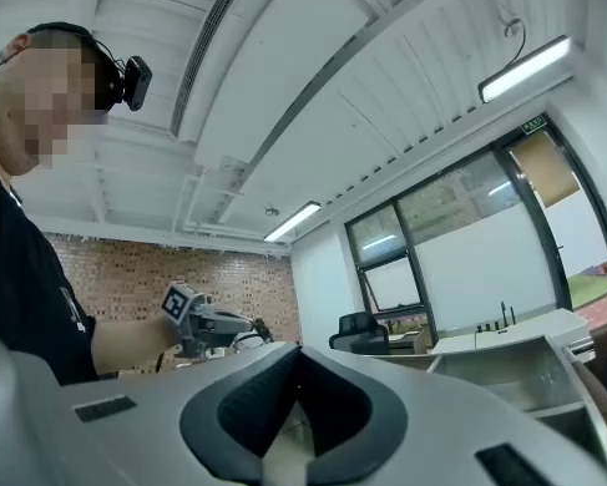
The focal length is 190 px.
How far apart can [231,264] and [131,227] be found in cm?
183.2

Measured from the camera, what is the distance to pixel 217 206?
272.3 cm

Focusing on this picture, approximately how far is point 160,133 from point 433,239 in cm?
337.7

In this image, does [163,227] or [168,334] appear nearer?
[168,334]

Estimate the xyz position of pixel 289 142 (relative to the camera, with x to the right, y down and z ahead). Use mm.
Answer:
(-145, -1074, 1892)

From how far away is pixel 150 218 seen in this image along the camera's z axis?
2552 millimetres

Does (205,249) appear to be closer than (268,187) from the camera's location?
No

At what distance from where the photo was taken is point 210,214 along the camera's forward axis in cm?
289.0

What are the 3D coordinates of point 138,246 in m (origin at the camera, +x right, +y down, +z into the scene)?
(-2.631, 0.018, 2.455)

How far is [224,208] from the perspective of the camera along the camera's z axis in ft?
8.614

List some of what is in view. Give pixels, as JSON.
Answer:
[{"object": "long ceiling lamp", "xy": [525, 69]}]

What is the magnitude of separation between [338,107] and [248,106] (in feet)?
2.880

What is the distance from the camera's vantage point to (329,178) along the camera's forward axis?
2.550 m

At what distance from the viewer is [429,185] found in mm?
2336

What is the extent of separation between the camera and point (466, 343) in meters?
1.429

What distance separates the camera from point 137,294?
2213 millimetres

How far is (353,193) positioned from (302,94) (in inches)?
66.24

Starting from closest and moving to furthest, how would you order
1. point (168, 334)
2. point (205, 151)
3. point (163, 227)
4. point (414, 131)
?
1. point (168, 334)
2. point (205, 151)
3. point (414, 131)
4. point (163, 227)
